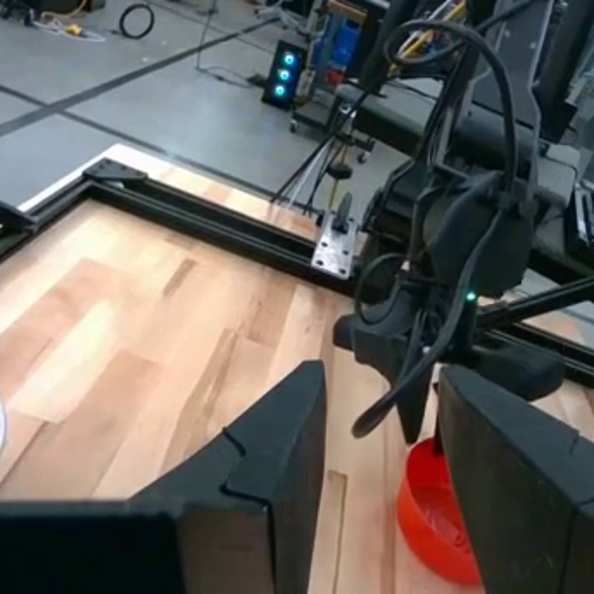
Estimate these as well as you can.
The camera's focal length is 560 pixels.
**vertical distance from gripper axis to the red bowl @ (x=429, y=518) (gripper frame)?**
10.8 in down

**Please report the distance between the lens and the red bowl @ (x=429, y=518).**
~17.8 in

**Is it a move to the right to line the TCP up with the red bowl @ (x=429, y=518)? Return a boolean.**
true

